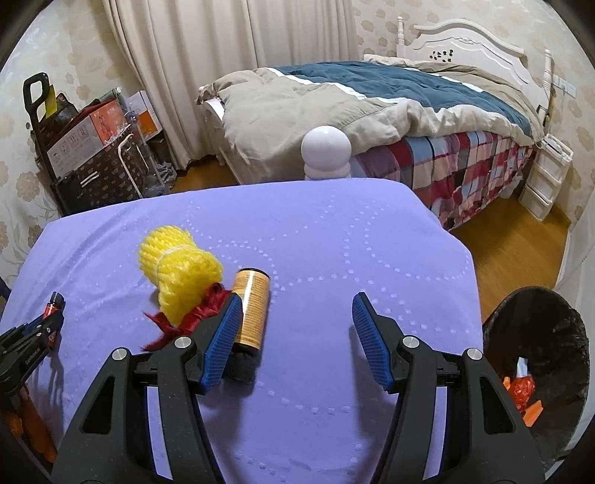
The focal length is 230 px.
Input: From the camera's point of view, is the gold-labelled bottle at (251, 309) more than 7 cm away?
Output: Yes
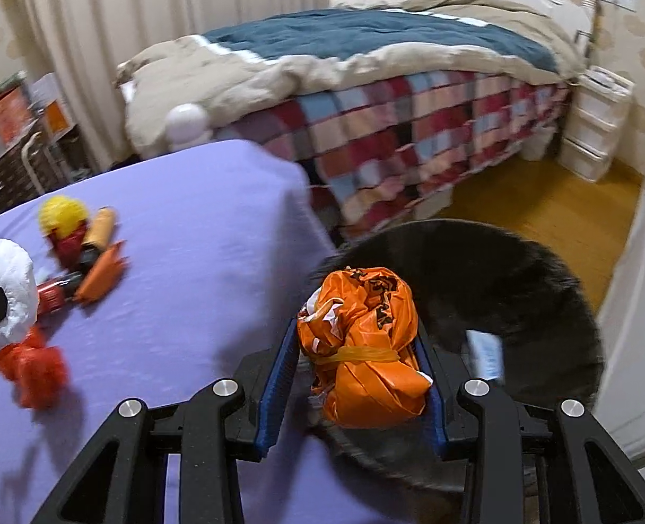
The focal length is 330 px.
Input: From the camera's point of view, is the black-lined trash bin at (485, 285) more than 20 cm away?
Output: Yes
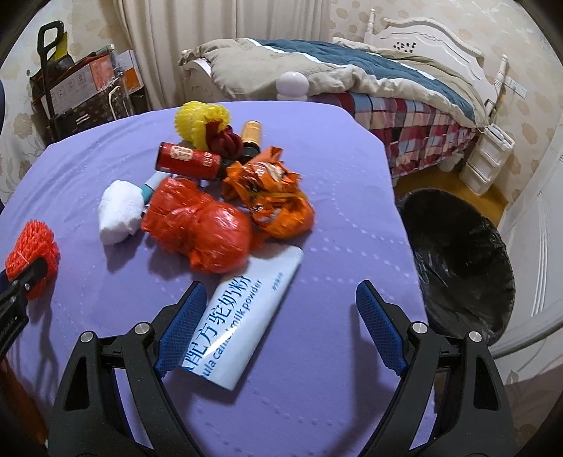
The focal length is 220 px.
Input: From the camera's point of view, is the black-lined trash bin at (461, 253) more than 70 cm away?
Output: No
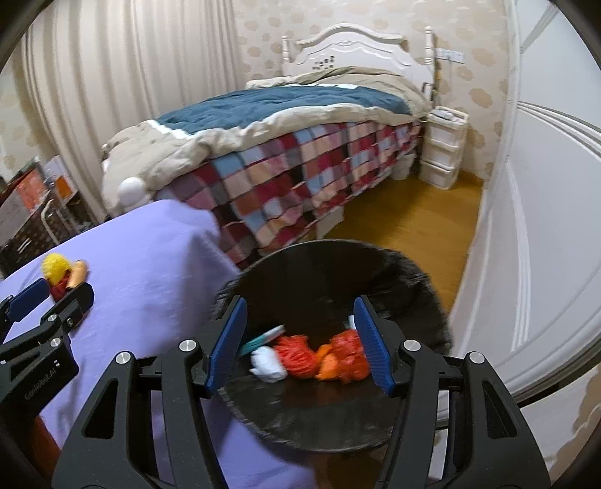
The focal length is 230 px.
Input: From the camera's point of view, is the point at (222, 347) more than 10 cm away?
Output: No
